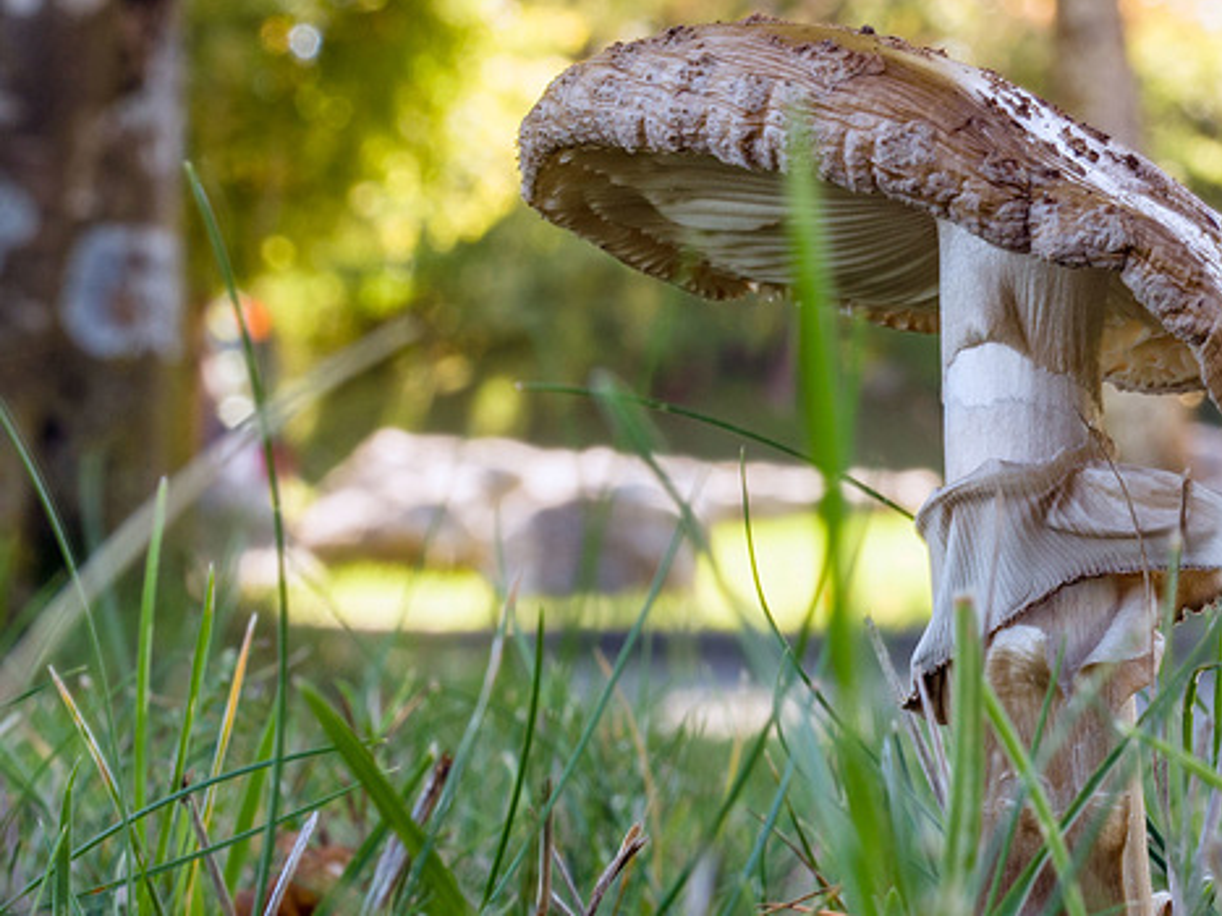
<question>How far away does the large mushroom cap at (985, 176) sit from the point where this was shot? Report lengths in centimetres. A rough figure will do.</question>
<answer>The large mushroom cap at (985, 176) sits about 28 centimetres away.</answer>
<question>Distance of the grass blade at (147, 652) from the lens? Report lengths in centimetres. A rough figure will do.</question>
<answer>Roughly 28 centimetres from the viewpoint.</answer>
